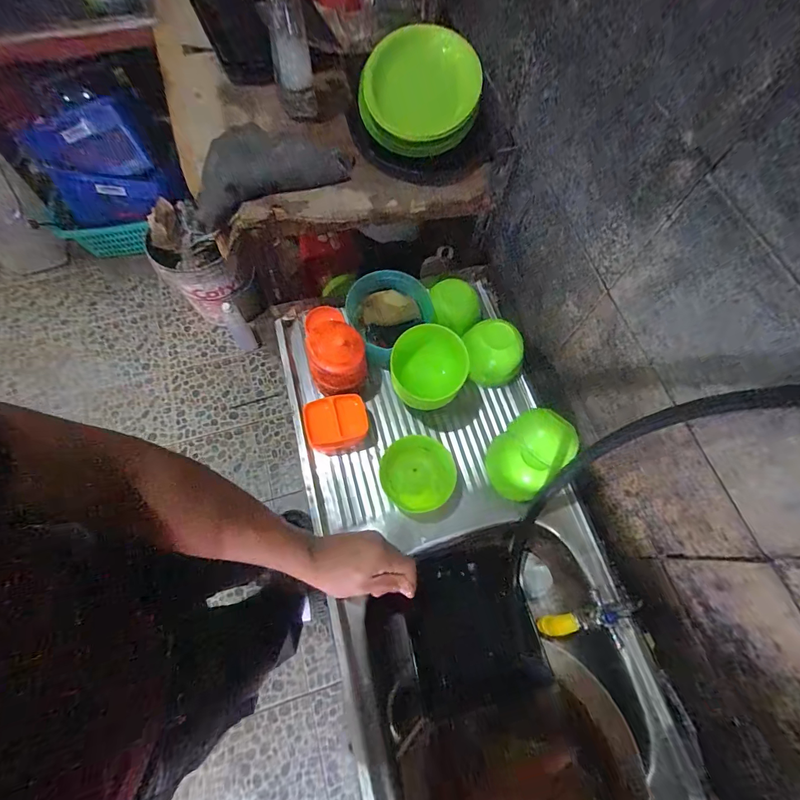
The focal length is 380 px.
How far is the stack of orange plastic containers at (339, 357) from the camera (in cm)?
59.9
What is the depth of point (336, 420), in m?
0.582
